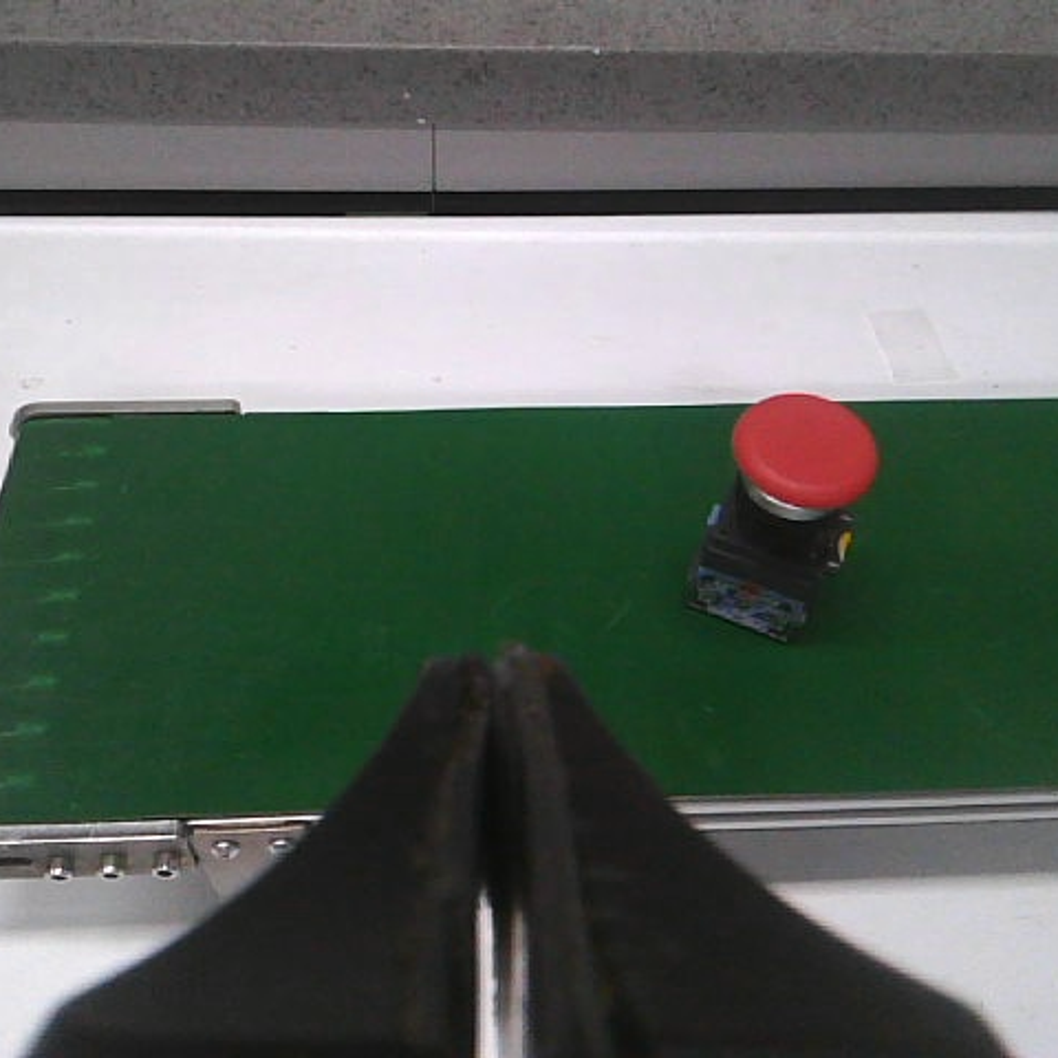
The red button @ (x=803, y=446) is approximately 3.8 centimetres in width.
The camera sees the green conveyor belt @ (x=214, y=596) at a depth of 33.8 centimetres.
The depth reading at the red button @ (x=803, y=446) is 29.7 centimetres.
